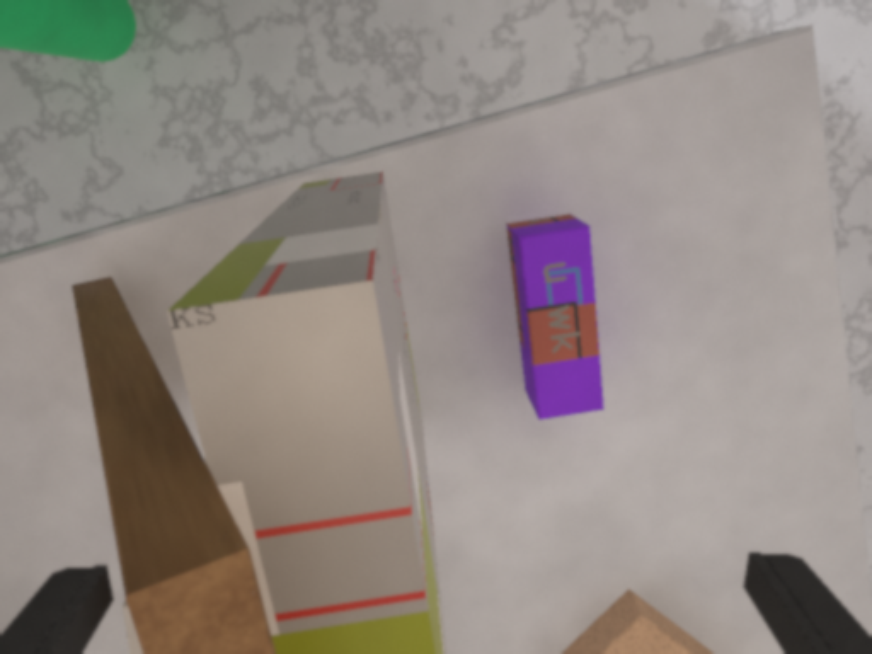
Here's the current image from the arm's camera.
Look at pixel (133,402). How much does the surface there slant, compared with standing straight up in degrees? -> 0
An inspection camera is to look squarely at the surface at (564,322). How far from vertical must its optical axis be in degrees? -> 0
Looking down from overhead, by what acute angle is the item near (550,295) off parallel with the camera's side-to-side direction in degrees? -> 82
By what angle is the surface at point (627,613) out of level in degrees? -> 89
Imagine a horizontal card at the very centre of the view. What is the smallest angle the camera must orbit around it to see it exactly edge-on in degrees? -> 72
